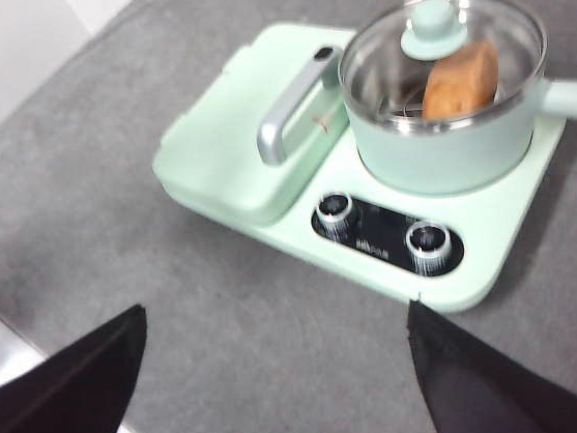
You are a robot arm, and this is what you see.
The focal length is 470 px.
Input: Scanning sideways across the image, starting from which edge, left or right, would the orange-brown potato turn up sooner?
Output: Right
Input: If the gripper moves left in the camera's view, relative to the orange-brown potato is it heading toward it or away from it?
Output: Away from it
